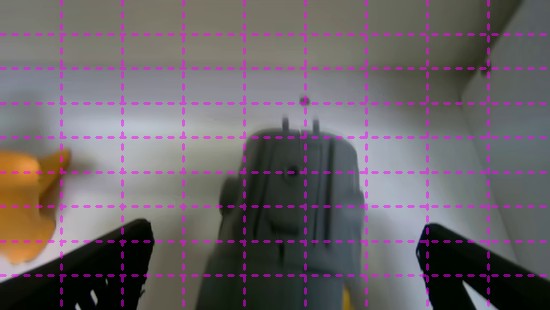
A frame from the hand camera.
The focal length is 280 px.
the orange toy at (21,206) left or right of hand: left
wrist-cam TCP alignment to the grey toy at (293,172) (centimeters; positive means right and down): (+0.7, -3.3)
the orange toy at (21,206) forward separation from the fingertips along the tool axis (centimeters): 3.2
